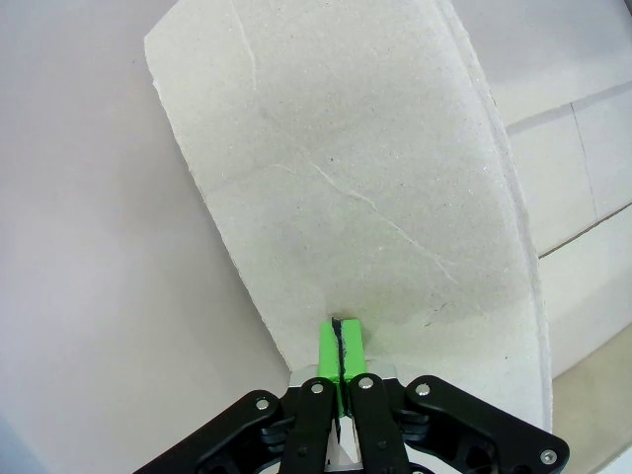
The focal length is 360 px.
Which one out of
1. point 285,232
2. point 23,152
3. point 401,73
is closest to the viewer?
point 401,73

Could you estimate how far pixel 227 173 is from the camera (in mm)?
157

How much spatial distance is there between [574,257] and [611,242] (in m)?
0.047

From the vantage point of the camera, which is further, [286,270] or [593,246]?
[593,246]

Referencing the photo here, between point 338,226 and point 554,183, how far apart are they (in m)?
0.175

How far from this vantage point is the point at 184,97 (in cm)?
15.6

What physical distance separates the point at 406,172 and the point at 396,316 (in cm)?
6.0

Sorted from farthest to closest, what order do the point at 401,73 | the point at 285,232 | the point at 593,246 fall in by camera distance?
1. the point at 593,246
2. the point at 285,232
3. the point at 401,73

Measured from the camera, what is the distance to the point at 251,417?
0.091 m

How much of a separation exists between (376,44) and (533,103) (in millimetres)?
155

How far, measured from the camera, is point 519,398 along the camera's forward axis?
13.4 centimetres

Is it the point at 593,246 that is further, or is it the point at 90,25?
the point at 593,246

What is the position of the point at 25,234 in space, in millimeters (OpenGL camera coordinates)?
(-215, 5, -205)

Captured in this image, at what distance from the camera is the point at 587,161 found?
8.02 inches

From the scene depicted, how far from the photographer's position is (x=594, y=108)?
194mm

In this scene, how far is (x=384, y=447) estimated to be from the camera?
0.075m

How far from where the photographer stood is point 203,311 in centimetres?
22.3

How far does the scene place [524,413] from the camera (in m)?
0.136

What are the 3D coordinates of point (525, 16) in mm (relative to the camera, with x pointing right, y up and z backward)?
(143, 152, -177)

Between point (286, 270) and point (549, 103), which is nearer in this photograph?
point (286, 270)

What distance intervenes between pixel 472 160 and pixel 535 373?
0.097m

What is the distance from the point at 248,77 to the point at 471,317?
0.129 metres

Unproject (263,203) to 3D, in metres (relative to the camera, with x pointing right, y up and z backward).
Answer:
(-0.022, 0.016, -0.152)
